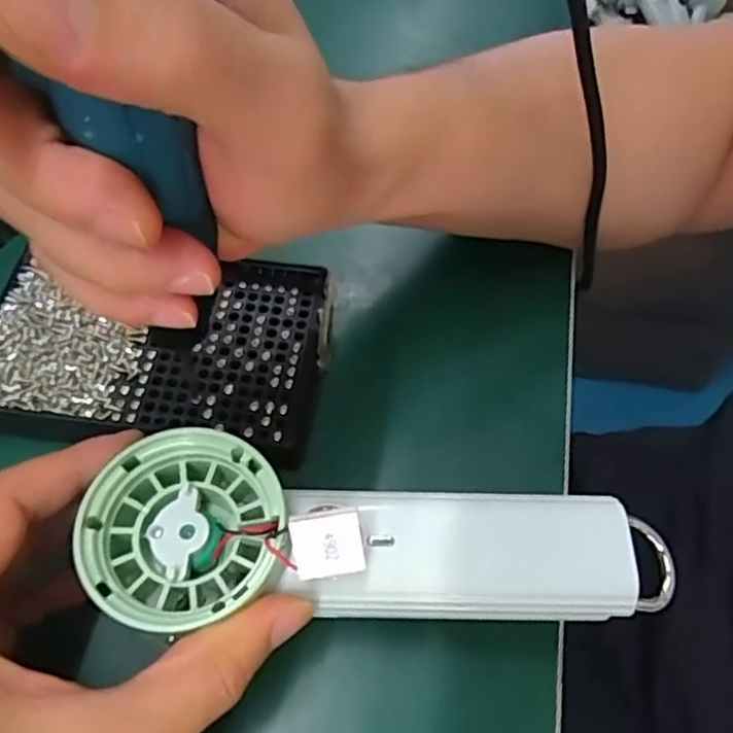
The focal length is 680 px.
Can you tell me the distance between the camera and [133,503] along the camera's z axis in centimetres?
22.0

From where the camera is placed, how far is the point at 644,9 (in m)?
1.222

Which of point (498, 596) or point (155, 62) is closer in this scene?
point (155, 62)

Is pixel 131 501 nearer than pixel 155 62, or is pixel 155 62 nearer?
pixel 155 62

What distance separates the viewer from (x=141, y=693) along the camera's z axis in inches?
6.79

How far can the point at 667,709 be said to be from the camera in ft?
1.237

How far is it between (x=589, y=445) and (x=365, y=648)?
20.5cm

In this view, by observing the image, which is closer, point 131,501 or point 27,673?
point 27,673

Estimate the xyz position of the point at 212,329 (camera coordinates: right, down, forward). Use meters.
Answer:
(-0.067, -0.016, 0.295)

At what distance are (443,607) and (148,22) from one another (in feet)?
0.600

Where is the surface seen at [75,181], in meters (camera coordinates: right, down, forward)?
(-0.064, -0.041, 0.151)

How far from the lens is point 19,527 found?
0.191 metres

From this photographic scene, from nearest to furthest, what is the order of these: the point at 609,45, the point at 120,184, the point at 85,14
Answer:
the point at 85,14
the point at 120,184
the point at 609,45

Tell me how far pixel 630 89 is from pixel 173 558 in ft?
0.858

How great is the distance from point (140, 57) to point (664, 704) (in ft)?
1.342

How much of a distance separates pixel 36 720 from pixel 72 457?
0.075m

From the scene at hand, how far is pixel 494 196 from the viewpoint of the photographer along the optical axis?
26.3 centimetres

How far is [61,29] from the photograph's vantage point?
11.3 centimetres

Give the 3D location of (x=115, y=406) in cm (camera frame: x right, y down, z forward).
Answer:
(-10.1, 1.6, 27.5)

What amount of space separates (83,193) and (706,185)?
27.7 cm

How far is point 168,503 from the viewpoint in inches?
8.72

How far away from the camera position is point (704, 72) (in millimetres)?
294

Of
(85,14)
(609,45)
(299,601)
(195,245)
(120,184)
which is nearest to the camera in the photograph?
(85,14)
